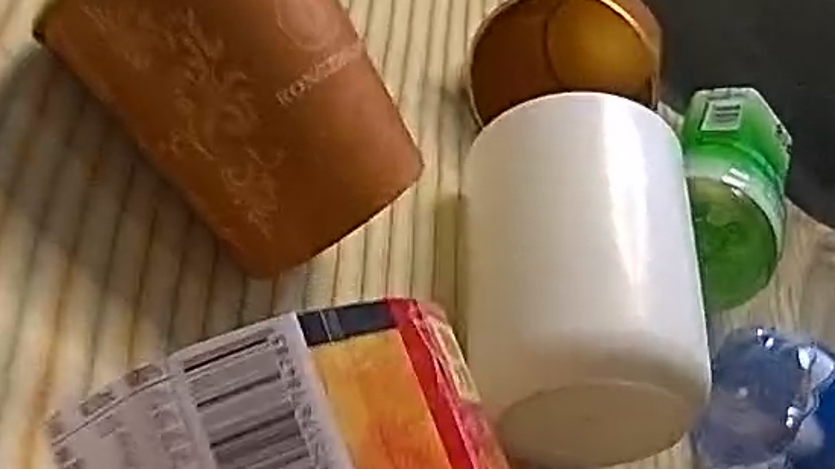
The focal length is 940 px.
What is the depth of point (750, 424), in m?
0.33
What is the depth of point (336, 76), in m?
0.21
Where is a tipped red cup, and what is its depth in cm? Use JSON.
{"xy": [243, 81], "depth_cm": 19.9}
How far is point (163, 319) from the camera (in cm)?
21.8
